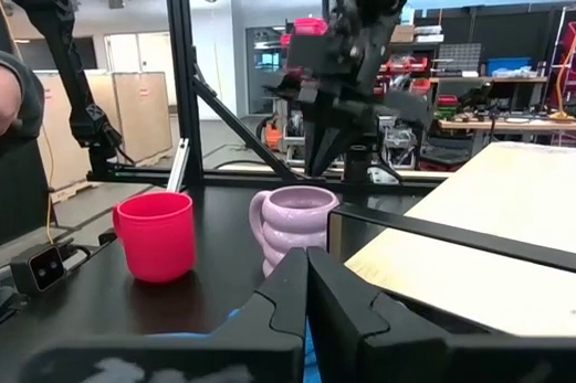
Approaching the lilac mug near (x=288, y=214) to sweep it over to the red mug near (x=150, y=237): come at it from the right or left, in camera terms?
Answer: Right.
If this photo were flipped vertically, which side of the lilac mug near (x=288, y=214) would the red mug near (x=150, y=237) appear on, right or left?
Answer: Left.
